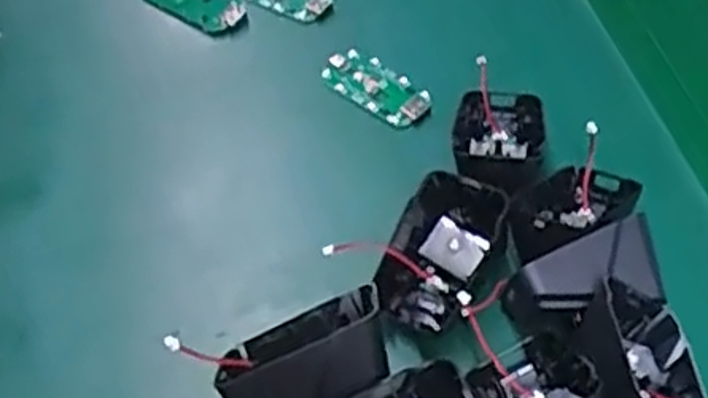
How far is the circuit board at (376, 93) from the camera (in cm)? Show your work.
Endpoints: (328, 57), (426, 117)
Actual size ≈ 6.2 cm
Apparent size = sqrt((426 - 328)^2 + (117 - 57)^2) = 115 px
Focal length ≈ 940 px
Distance from the camera = focal length * actual size / apparent size = 940 * 6.2 / 115 = 50.7 cm
